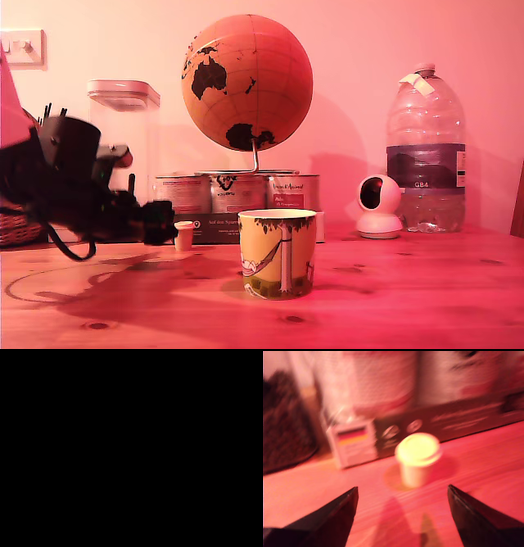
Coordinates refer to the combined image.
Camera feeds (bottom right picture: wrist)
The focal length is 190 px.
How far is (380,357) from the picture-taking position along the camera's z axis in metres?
0.14

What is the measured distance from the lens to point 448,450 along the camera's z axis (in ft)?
0.71

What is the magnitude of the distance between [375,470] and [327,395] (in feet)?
0.28

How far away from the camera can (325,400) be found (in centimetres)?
17.7

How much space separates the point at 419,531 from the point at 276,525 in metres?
0.12

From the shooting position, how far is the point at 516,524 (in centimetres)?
7.7

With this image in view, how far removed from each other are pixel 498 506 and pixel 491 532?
9.6cm

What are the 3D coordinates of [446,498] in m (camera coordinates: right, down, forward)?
(0.048, 0.045, 0.169)

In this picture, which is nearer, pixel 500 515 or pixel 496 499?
pixel 500 515

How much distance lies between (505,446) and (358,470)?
173 mm

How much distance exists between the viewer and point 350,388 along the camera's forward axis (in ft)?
0.51

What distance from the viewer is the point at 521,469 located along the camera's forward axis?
0.632ft

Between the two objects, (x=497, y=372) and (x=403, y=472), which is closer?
(x=403, y=472)

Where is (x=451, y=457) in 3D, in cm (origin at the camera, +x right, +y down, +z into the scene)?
(6.5, 1.0, 20.8)

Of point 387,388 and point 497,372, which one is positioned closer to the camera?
point 387,388

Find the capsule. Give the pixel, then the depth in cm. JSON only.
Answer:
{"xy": [418, 458], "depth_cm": 14.7}

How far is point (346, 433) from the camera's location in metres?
0.17

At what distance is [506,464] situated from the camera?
19.9cm
